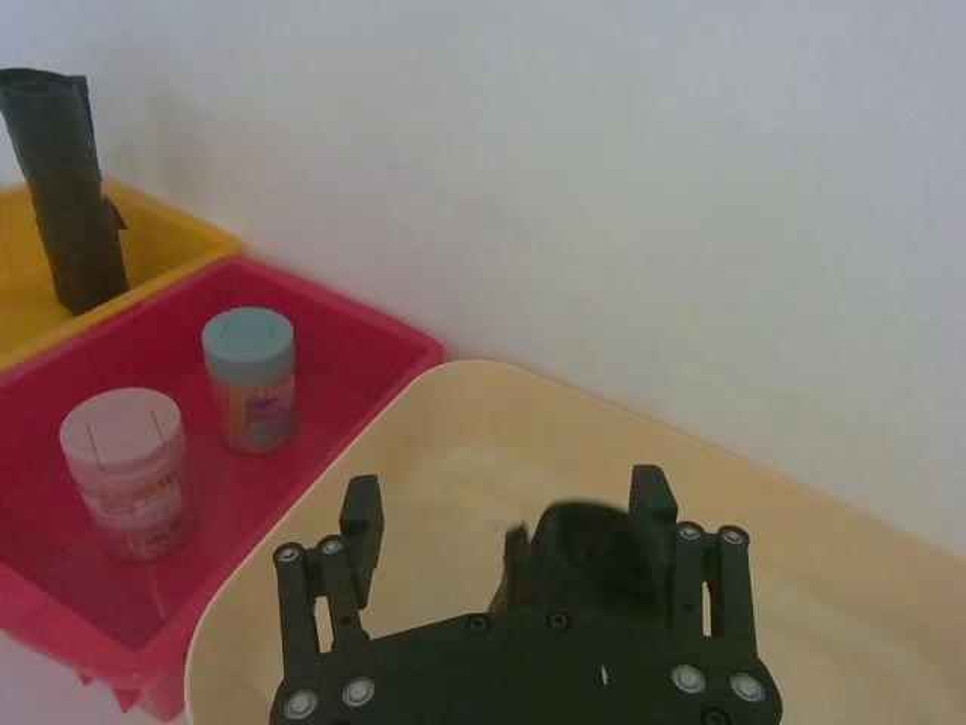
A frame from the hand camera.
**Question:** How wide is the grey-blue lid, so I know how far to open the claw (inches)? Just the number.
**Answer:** 1.9

